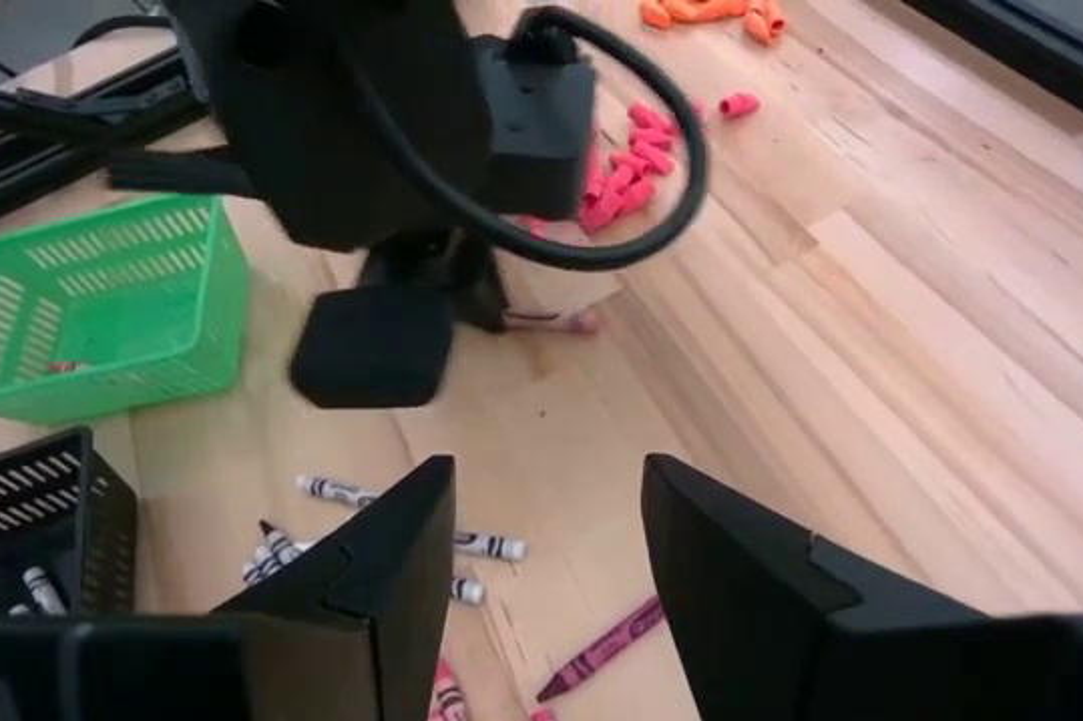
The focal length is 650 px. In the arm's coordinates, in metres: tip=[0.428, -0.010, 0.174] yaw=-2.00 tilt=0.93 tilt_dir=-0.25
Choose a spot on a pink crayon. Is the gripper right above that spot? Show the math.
Pink crayon: pixel (639, 623)
Going straight down, the gripper lands at: (621, 645)
Gap right in the image ≈ 0.009 m
Gap up in the image ≈ 0.007 m
Image right, in the arm's axes = (cos(yaw), sin(yaw)) = (cos(-2.00), sin(-2.00)) = (-0.416, -0.909)
Image up, in the arm's axes = (-sin(yaw), cos(yaw)) = (0.909, -0.416)
Move = gap right × image right + gap up × image up = 0.009 × (-0.416, -0.909) + 0.007 × (0.909, -0.416) = (0.003, -0.011) m
Target = tip + move = (0.428, -0.010) + (0.003, -0.011) = (0.431, -0.021) m
Length of the move = √(0.003² + (-0.011)²) = 0.011 m
Lined up (within 0.02 m)? 0.011 < 0.02, so yes
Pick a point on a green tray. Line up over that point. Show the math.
Green tray: pixel (99, 328)
Going straight down, the gripper lands at: (621, 645)
Gap right in the image ≈ -0.302 m
Gap up in the image ≈ 0.188 m
Image right, in the arm's axes = (cos(yaw), sin(yaw)) = (cos(-2.00), sin(-2.00)) = (-0.416, -0.909)
Image up, in the arm's axes = (-sin(yaw), cos(yaw)) = (0.909, -0.416)
Move = gap right × image right + gap up × image up = -0.302 × (-0.416, -0.909) + 0.188 × (0.909, -0.416) = (0.297, 0.196) m
Target = tip + move = (0.428, -0.010) + (0.297, 0.196) = (0.725, 0.186) m
Length of the move = √(0.297² + 0.196²) = 0.356 m
Lined up before moving (within 0.02 m)? 0.356 ≥ 0.02, so no
